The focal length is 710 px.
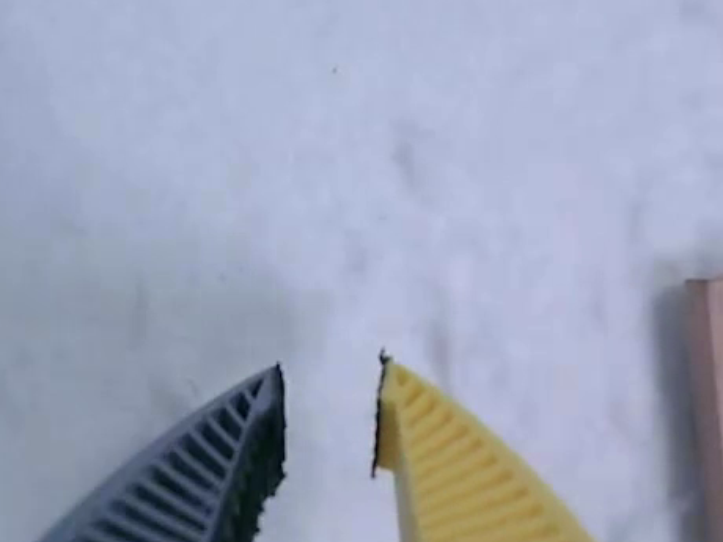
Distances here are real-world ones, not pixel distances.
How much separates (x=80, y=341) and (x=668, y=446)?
0.127 metres

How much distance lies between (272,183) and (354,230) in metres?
0.020

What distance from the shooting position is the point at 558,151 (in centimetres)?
15.4

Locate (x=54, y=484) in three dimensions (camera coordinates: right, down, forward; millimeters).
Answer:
(-66, 46, 151)

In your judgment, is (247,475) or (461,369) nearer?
(247,475)

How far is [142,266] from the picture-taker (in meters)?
0.151

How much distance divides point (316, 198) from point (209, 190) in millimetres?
23

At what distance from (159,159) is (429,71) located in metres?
0.061

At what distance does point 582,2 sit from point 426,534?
116 millimetres

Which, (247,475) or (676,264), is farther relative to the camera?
(676,264)

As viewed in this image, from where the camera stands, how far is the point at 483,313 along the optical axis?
0.153 meters

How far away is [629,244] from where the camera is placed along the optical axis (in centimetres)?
15.4

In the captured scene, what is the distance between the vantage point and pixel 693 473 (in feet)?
0.508

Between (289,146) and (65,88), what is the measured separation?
0.165 ft

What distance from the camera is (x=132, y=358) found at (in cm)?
15.1

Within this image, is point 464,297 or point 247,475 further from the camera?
point 464,297

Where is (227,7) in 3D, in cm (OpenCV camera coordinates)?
(-2.9, -5.7, 15.2)

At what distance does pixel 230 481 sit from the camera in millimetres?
100

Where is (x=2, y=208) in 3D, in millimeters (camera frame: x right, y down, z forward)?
(-78, -14, 150)

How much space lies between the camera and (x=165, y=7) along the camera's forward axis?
0.496 feet

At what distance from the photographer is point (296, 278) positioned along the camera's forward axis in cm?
15.2
